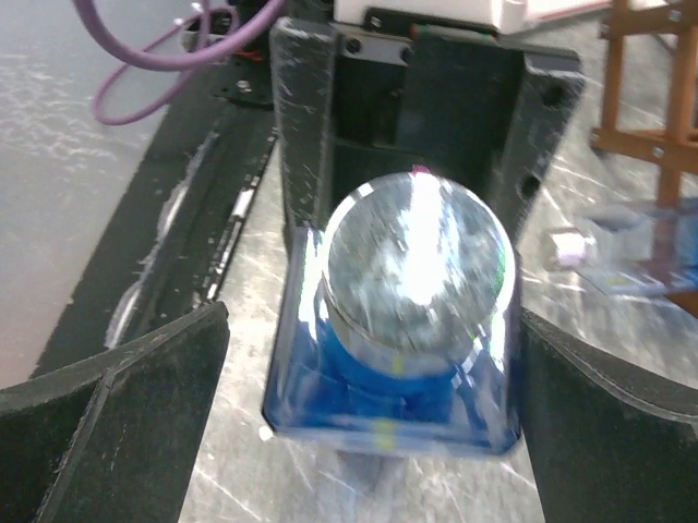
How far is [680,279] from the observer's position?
13.19 inches

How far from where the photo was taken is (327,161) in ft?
0.578

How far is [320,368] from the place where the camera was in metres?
0.111

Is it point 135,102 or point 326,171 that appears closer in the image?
point 326,171

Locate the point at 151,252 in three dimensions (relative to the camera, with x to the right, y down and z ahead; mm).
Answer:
(-175, -8, 434)

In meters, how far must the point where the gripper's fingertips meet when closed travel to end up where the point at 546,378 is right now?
0.059

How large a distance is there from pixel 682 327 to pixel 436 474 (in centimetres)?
25.2

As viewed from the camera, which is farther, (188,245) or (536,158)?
(188,245)

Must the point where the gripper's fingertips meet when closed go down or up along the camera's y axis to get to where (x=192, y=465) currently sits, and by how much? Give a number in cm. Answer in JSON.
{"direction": "down", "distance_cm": 3.5}

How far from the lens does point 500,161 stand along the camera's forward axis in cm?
16.8

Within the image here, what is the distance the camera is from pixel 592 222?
1.129 feet

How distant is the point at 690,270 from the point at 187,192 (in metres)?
0.435

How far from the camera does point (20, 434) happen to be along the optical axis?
69mm

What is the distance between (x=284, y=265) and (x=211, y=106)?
0.208 m

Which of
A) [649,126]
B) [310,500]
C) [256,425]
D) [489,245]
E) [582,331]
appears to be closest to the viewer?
[489,245]

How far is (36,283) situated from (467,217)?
17.48 inches

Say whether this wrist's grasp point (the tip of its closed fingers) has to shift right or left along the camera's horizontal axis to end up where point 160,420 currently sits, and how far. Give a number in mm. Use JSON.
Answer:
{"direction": "left", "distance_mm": 47}

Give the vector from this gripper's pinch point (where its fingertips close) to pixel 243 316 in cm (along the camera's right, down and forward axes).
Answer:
(-9.3, 2.9, 25.9)

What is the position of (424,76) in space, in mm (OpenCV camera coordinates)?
(28, -67, 169)

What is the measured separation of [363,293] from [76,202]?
0.461m

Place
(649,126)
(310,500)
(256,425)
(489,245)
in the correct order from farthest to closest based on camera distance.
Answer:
(649,126), (256,425), (310,500), (489,245)

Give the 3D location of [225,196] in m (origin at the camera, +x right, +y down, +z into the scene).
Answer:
(-0.118, -0.062, 0.462)

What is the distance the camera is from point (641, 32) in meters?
0.387

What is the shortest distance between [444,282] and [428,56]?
4.32 inches

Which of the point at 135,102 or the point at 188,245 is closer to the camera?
the point at 188,245

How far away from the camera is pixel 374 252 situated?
0.088 m

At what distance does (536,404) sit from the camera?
0.377 ft
